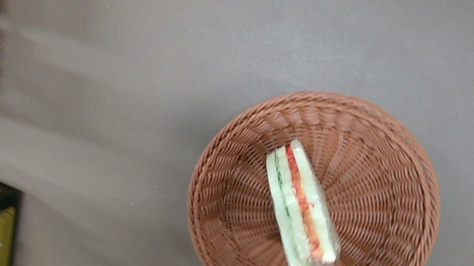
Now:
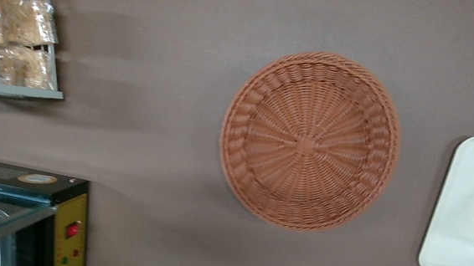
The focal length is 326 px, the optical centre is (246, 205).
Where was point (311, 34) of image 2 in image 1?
[346, 62]
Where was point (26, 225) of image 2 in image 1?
out of view
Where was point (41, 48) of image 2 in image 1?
out of view
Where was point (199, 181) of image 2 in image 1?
[161, 222]
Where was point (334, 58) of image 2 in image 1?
[371, 110]
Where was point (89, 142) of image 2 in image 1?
[25, 143]
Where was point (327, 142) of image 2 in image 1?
[336, 213]
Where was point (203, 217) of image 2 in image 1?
[159, 264]
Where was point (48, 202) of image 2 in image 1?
out of view
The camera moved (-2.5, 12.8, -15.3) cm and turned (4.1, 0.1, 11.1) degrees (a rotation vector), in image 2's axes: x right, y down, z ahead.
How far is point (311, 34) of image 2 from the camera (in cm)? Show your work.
In image 1: (346, 62)
Lens distortion: small
Without the rotation = (346, 62) rotated by (-4.1, -0.1, -11.1) degrees = (316, 73)
Shift in y = 73 - 34 = 39 px
Pixels from centre = 73 - 205 = -132 px
Depth = (focal length * move down - pixels from centre * move ahead) / shift = (326 * 12.8 - (-132) * (-15.3)) / 39 = (4172.8 - 2019.6) / 39 = 2153.2 / 39 = 55.2 cm
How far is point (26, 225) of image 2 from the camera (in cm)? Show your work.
In image 1: out of view, so can't triangulate
Estimated depth ~ 48.5 cm
